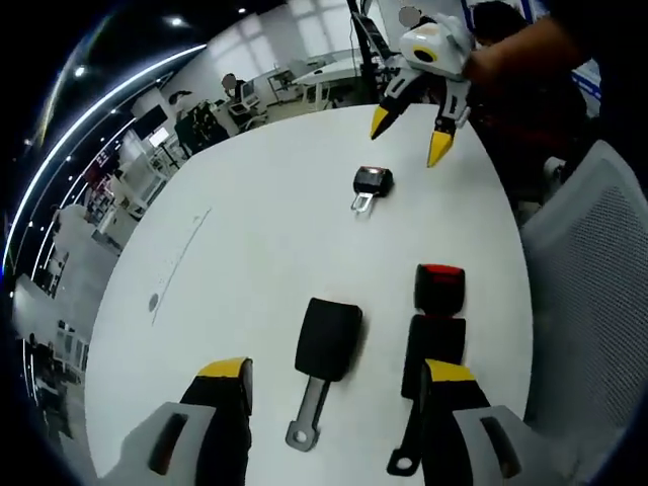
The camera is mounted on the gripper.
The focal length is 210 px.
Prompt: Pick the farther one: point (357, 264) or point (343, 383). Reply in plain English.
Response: Point (357, 264).

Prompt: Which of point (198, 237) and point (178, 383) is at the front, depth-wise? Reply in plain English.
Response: I'd say point (178, 383).

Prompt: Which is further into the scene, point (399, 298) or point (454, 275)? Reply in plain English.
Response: point (399, 298)

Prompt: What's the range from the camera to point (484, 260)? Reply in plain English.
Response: Looks like 20.0 cm.

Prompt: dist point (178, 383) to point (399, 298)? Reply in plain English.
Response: Just about 32.9 cm.

